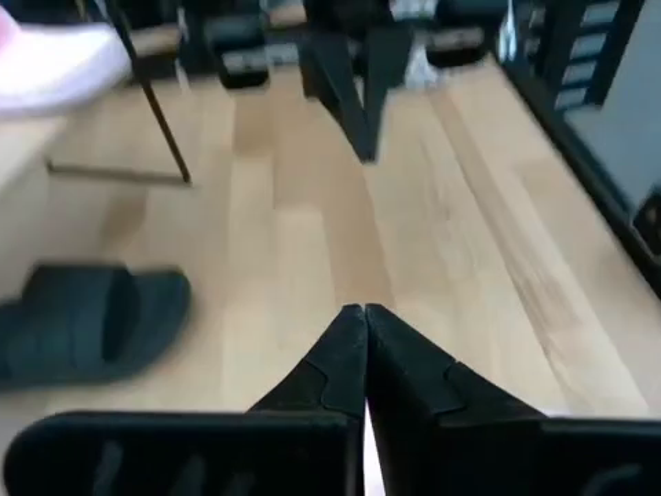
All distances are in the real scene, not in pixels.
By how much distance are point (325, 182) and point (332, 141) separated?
0.068 metres

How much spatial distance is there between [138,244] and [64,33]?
19.2cm

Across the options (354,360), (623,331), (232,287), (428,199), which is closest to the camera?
(354,360)

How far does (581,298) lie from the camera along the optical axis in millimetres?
336

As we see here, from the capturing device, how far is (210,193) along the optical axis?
47.2cm

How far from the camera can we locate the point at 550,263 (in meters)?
0.359

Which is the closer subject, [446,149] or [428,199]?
[428,199]

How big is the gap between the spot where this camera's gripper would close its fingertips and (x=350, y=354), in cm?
3.1

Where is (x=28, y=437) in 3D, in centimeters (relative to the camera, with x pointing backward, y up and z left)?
(-3.4, -1.5, 2.4)

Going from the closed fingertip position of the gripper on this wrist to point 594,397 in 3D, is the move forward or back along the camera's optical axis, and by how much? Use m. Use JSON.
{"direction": "forward", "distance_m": 0.181}

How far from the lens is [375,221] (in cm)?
41.5

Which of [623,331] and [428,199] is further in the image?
[428,199]

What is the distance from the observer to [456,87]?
53.7 centimetres

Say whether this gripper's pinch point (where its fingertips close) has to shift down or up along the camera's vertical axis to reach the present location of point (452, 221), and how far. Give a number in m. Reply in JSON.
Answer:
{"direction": "up", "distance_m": 0.044}

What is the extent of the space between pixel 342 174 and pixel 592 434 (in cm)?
43.7

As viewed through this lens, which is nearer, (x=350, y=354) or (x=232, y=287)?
(x=350, y=354)

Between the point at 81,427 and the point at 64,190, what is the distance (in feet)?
1.866

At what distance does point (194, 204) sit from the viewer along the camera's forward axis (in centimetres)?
46.4

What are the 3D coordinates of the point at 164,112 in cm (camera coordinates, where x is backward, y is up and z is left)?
(-59.1, 18.2, 22.4)

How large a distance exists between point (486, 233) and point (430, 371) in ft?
1.105

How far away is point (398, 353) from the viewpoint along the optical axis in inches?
3.20

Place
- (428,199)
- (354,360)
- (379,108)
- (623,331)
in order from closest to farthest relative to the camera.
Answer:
(354,360), (379,108), (623,331), (428,199)

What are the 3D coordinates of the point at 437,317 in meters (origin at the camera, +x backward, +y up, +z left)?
(-0.341, -0.053, -0.080)

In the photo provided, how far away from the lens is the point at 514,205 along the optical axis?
0.404 m

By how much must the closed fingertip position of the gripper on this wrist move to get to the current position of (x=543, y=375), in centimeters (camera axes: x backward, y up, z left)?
(-19.4, -6.5, -13.7)

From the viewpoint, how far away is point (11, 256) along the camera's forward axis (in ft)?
1.480

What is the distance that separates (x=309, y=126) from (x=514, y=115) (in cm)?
22.7
